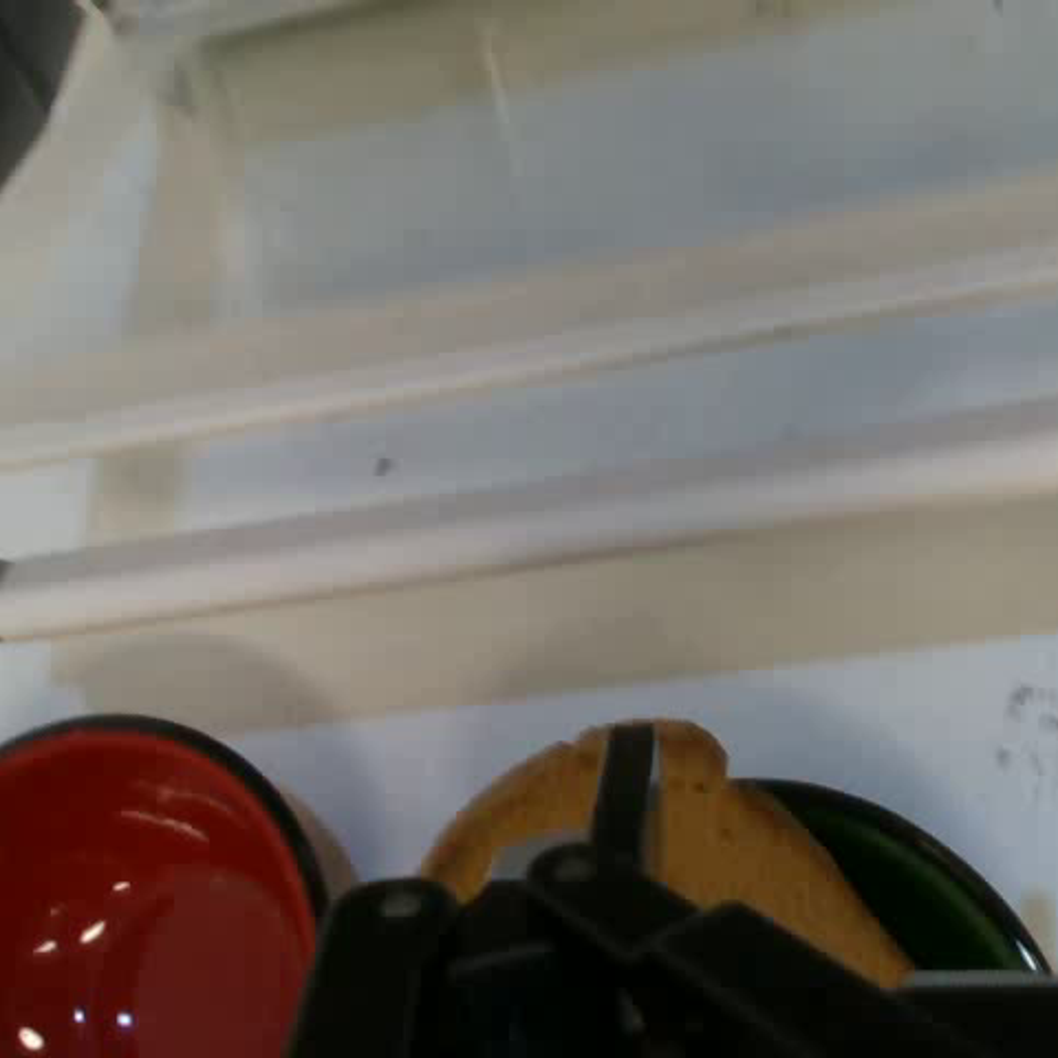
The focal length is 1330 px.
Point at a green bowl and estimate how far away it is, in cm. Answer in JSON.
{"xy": [944, 893], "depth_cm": 32.0}
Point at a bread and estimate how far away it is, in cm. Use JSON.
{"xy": [748, 849], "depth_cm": 31.1}
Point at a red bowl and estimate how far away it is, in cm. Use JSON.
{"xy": [120, 893], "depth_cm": 42.2}
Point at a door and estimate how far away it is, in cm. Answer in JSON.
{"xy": [726, 329], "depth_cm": 27.1}
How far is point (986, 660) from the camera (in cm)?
38.4
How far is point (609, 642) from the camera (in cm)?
41.5
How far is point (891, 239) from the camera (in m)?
0.277
